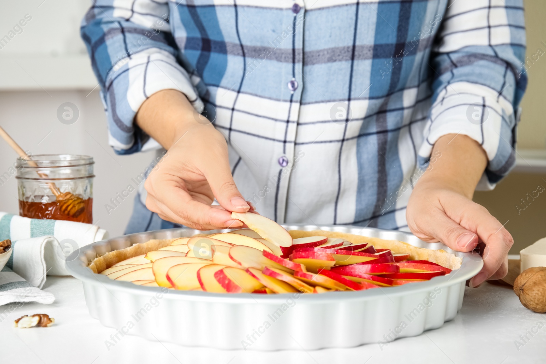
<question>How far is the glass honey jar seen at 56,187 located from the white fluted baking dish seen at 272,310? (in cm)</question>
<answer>about 37.1cm</answer>
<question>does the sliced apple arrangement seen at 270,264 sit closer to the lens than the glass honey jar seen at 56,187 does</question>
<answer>yes</answer>
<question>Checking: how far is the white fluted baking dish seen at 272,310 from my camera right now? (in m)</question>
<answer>about 0.457m</answer>
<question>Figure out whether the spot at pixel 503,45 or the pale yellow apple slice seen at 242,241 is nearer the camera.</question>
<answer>the pale yellow apple slice seen at 242,241</answer>
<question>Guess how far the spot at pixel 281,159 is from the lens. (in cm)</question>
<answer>about 78.3cm</answer>
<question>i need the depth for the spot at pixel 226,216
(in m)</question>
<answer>about 0.598m</answer>
